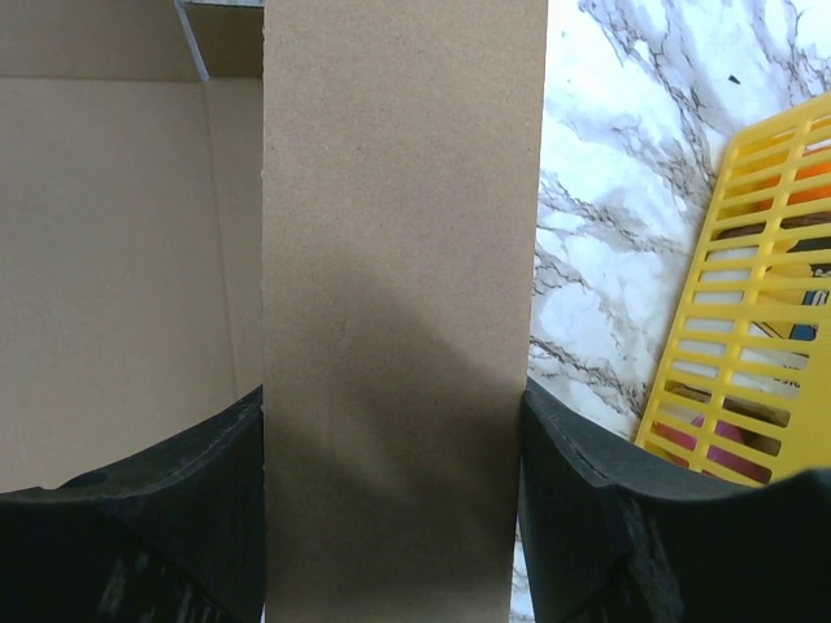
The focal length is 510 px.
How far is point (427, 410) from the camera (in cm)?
11.6
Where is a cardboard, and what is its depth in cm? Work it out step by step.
Pixel: (405, 107)
Edges: (263, 309), (528, 311)
Size in the image = √((528 − 263)² + (311 − 309)²) = 265 px
True size ≈ 5.8 cm
Distance = focal length × true size ÷ size in the image = 510 × 5.8 ÷ 265 = 11.2 cm
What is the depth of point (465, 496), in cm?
11.9
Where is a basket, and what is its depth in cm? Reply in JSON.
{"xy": [740, 399], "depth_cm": 27.7}
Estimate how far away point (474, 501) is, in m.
0.119
